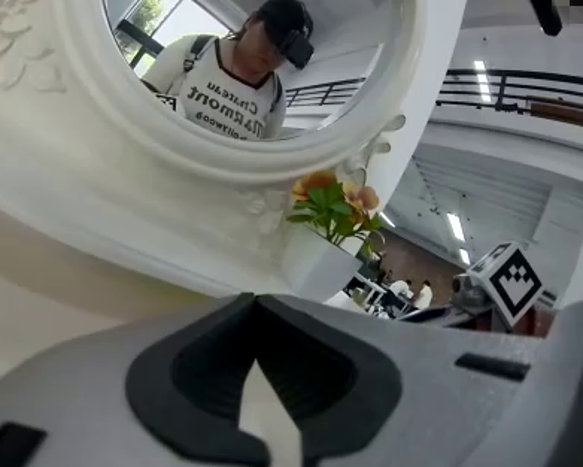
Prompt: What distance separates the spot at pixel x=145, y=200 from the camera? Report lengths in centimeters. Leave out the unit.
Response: 20.4

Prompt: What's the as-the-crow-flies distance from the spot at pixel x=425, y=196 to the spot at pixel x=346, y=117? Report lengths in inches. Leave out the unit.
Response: 178.8

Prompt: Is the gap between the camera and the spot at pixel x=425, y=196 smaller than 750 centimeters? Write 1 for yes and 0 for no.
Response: 1

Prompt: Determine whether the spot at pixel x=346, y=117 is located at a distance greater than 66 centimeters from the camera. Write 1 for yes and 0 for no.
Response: 0

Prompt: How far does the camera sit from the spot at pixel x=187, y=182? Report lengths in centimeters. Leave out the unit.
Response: 21.9

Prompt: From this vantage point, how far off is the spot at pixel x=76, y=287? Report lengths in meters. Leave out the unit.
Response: 0.149

